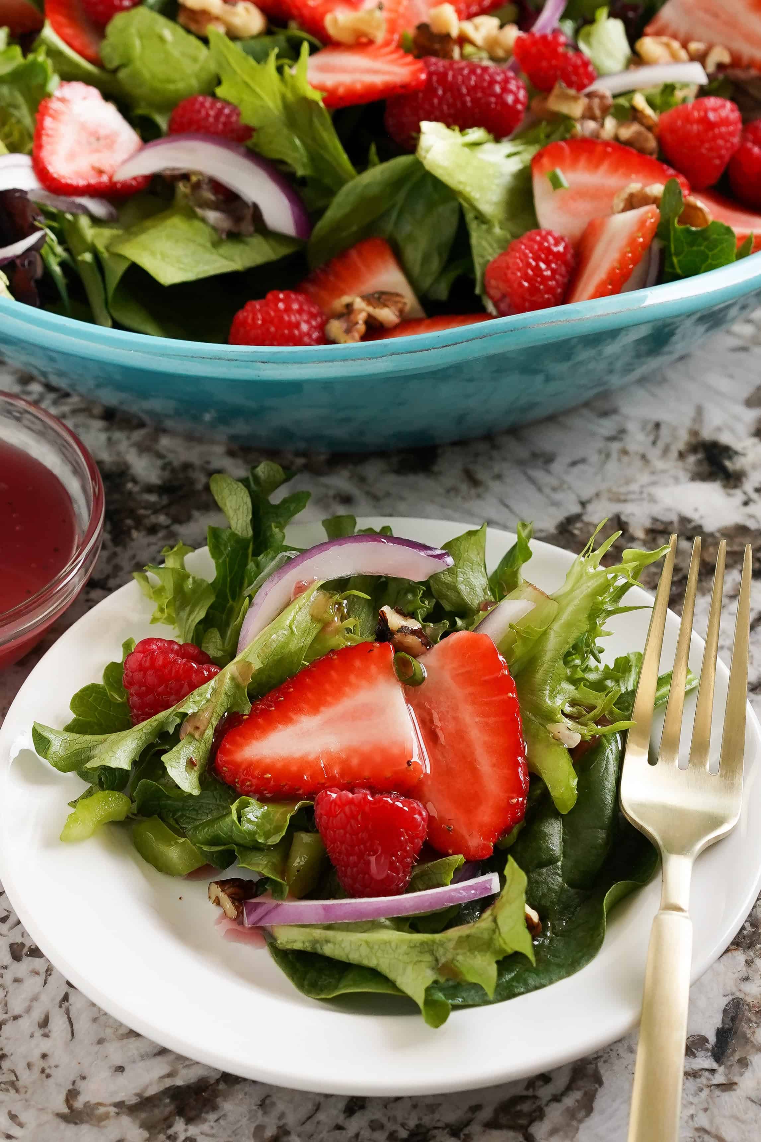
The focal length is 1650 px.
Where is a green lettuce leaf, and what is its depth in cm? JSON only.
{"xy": [201, 702], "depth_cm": 31.6}
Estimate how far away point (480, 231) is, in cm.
41.6
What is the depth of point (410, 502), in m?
0.420
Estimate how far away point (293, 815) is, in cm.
31.7
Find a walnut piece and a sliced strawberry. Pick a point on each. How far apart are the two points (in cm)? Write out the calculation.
Walnut piece: pixel (654, 199), depth ≈ 40.8 cm
Sliced strawberry: pixel (470, 745), depth ≈ 31.6 cm
Gap across the image ≈ 13.5 cm
Depth gap = 40.8 - 31.6 = 9.2 cm
Straight-line distance = sqrt(gap across the image^2 + depth gap^2) = sqrt(13.5^2 + 9.2^2) = 16.3 cm
